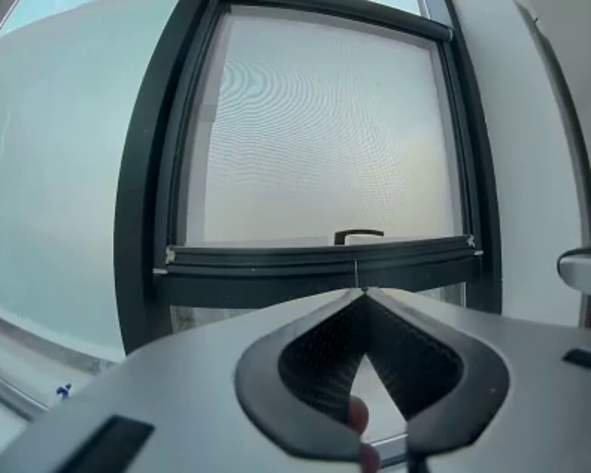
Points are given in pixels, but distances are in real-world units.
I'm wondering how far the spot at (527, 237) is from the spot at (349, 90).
The Euclidean distance from the spot at (349, 90) to the spot at (527, 237) measures 67.2 cm.
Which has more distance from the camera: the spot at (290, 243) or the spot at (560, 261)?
Of the spot at (560, 261) and the spot at (290, 243), the one farther from the camera is the spot at (290, 243).
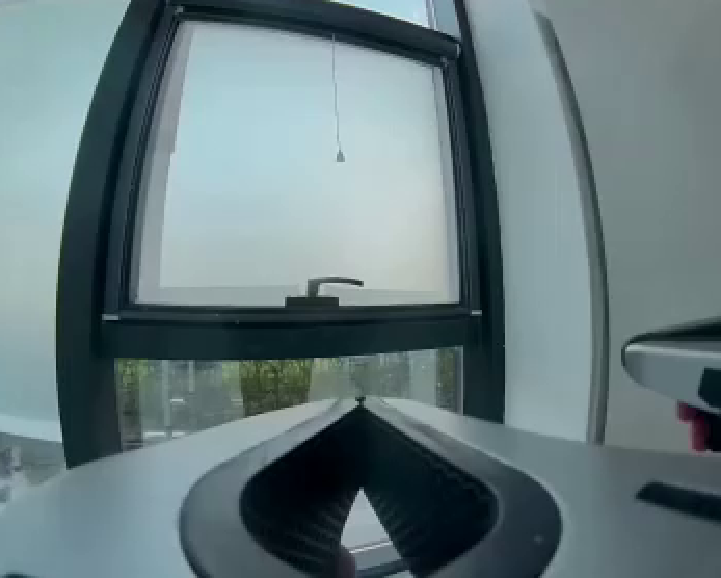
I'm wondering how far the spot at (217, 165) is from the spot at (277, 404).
The Euclidean distance from the spot at (277, 404) to the spot at (217, 165) measures 57.5 cm.
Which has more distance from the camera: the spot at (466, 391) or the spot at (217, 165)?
Of the spot at (217, 165) and the spot at (466, 391), the one farther from the camera is the spot at (466, 391).
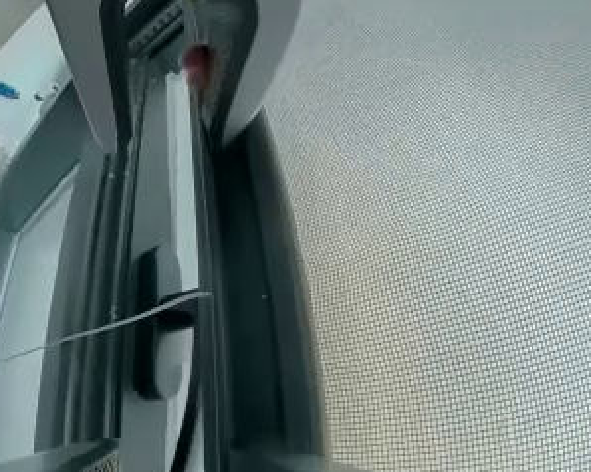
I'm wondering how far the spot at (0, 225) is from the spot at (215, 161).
The Euclidean distance from the spot at (215, 161) to the spot at (0, 225) measures 83.8 cm.
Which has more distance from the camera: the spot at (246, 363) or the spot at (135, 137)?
Of the spot at (135, 137) and the spot at (246, 363), the one farther from the camera is the spot at (135, 137).
